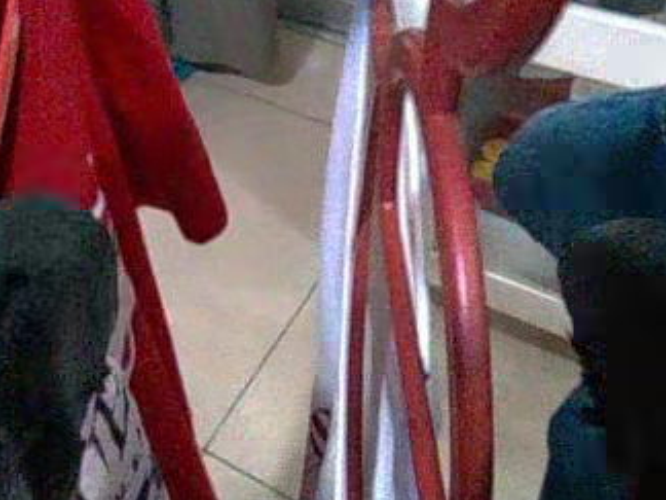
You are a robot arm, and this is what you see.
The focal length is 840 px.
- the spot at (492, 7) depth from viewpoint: 10 cm
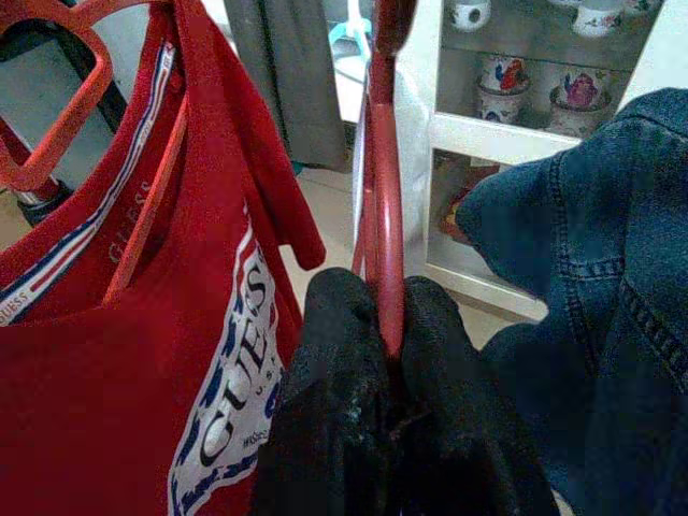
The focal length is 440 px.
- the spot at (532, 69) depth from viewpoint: 71 cm
